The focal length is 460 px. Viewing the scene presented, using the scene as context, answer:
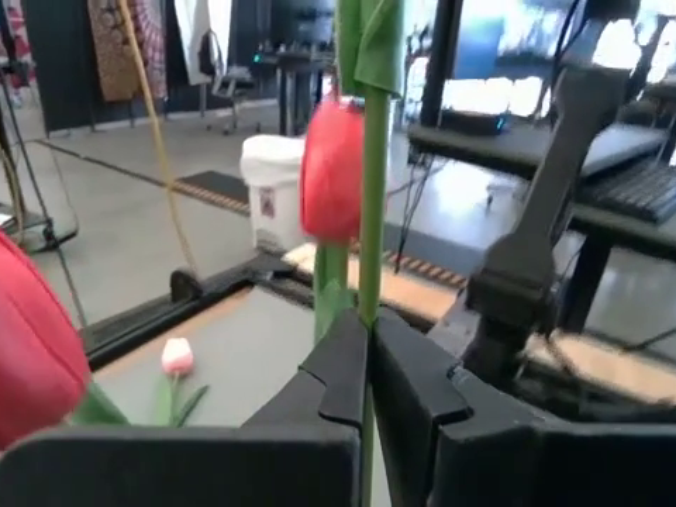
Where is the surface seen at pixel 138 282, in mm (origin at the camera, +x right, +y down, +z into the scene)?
(-1003, 145, 2253)

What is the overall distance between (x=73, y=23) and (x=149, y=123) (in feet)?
4.002

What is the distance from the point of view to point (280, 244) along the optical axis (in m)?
2.541

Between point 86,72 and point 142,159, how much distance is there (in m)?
1.344

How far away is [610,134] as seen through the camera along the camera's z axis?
3.867ft

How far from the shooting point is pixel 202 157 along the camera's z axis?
13.822 feet

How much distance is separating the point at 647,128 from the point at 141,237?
249.3 cm

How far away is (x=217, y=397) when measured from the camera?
47.7cm

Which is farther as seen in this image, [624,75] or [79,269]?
[79,269]

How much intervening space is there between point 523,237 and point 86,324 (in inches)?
76.68

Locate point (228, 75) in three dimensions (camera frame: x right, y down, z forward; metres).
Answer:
(-1.201, -1.951, 4.967)

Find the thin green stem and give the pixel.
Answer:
(365, 211)

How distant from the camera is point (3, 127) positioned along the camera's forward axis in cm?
225.7

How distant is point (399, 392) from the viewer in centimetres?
7.6

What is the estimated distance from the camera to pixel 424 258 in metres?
2.623

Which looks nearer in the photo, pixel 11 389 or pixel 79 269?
pixel 11 389

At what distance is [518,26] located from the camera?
1062 millimetres

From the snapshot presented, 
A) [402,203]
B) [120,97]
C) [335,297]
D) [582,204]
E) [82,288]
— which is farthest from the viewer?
[120,97]
